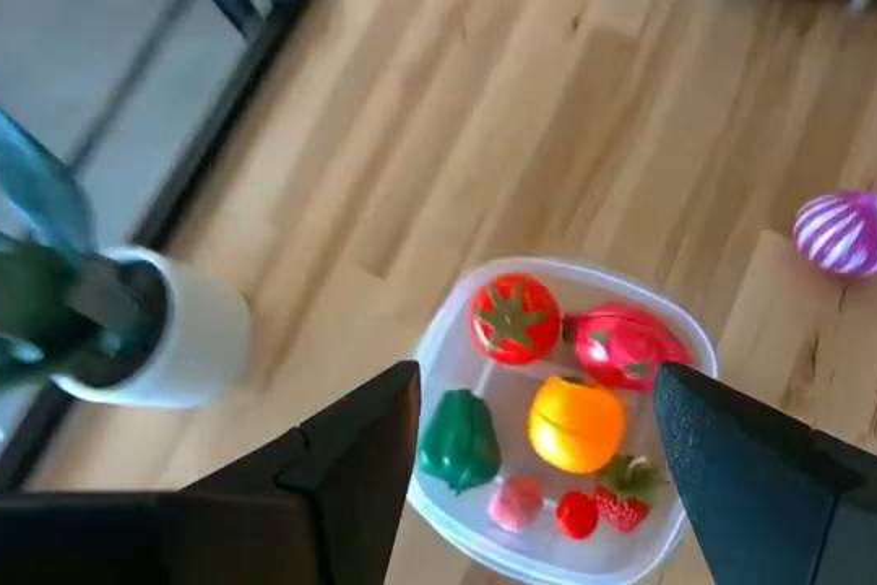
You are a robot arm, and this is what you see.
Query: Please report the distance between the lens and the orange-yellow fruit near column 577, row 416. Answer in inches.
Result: The depth is 10.7 in.
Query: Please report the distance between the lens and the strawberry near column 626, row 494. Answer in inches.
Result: The depth is 10.9 in.
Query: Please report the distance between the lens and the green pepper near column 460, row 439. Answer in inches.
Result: The depth is 11.4 in.
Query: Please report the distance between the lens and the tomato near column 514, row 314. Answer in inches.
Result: The depth is 11.4 in.
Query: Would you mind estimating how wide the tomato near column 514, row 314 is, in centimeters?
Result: About 5.0 cm, judging by the image.
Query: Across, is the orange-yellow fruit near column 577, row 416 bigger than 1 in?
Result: Yes
